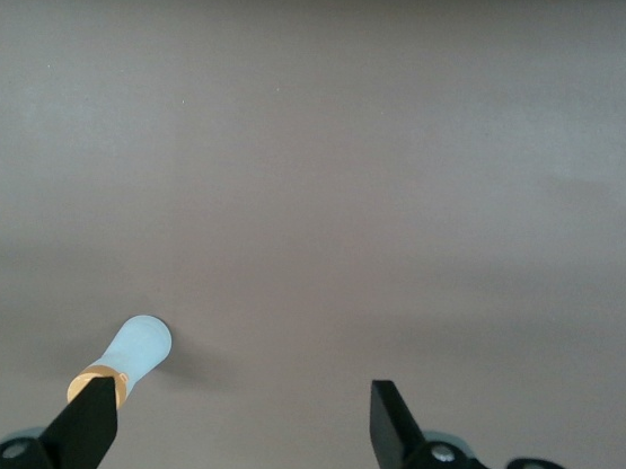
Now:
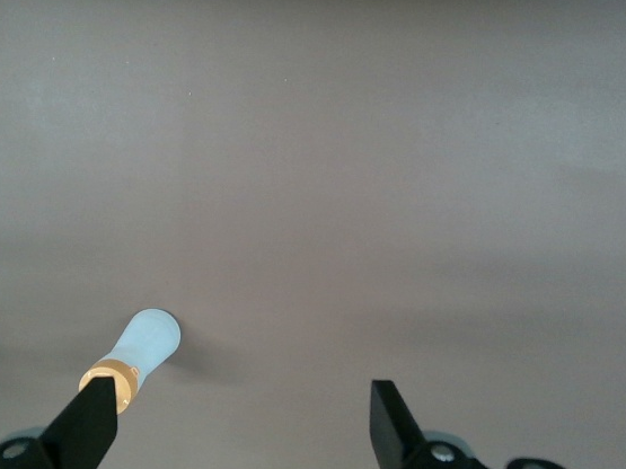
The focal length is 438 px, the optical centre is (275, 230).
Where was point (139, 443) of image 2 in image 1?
[129, 450]
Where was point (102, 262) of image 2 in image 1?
[94, 268]
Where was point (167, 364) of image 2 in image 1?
[157, 371]
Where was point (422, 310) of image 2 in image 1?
[412, 319]
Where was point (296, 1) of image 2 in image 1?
[288, 12]
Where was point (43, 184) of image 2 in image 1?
[36, 190]
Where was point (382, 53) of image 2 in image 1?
[374, 64]
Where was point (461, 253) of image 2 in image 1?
[451, 262]
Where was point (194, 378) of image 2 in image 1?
[185, 385]
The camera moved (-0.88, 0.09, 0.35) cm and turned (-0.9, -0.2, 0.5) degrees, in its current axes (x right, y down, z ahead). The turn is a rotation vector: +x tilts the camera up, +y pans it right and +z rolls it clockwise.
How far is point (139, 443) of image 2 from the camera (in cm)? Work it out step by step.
Match in image 1: (129, 450)
Lens distortion: small
Corrected for the turn = (129, 450) rotated by (0.9, 0.2, -0.5) degrees = (134, 442)
Disparity in x = 134 - 139 = -5 px, too small to triangulate
Depth ≈ 60.9 cm
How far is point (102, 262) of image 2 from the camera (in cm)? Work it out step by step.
Match in image 1: (94, 268)
Lens distortion: small
Corrected for the turn = (94, 268) rotated by (0.9, 0.2, -0.5) degrees = (96, 263)
Disparity in x = 96 - 102 = -6 px, too small to triangulate
Depth ≈ 57.3 cm
